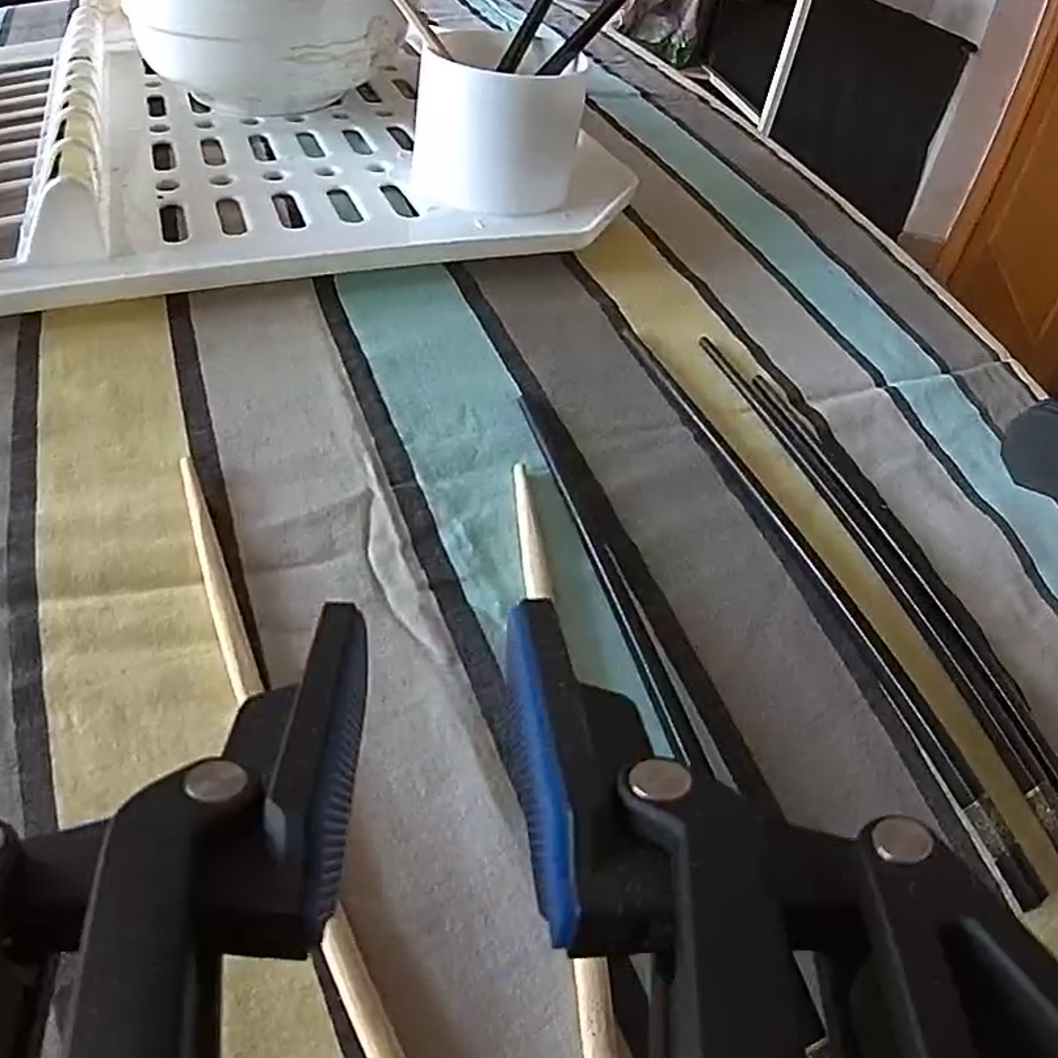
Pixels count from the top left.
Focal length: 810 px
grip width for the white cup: 65 mm
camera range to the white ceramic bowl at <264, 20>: 311 mm
